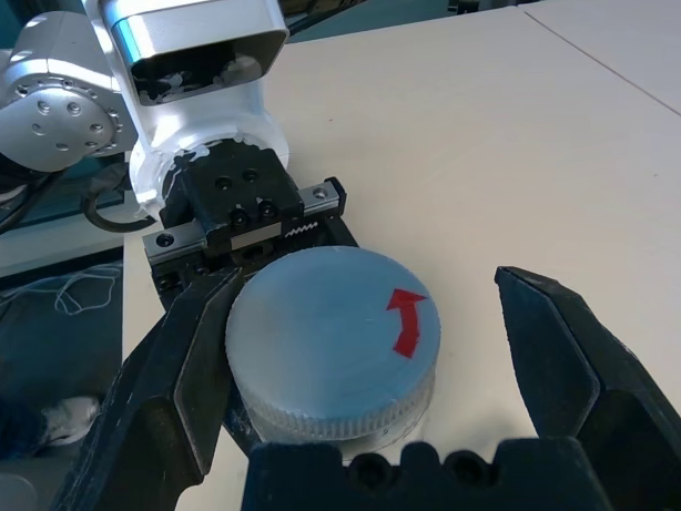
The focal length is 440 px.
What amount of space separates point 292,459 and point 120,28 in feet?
0.420

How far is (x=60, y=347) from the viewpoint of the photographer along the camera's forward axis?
1.061 meters

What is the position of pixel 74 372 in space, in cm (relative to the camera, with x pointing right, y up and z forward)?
(-62.4, -27.6, 101.4)

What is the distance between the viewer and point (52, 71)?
202mm

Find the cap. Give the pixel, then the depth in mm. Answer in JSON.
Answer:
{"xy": [334, 336], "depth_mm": 97}

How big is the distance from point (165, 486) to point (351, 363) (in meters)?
0.041

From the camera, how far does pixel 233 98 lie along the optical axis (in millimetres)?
169

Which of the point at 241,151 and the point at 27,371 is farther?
the point at 27,371

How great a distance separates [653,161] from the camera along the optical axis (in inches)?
17.86

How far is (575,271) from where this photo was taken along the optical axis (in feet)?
1.185

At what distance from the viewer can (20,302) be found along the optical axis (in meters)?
1.162

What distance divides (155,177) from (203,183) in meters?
0.033

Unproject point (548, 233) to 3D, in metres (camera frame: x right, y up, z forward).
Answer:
(0.184, 0.020, 0.389)

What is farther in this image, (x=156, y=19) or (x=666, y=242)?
(x=666, y=242)

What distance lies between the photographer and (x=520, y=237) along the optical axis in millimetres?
388

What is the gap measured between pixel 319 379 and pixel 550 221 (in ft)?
1.219

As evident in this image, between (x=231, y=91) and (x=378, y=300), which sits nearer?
(x=378, y=300)

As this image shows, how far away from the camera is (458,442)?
0.277 m
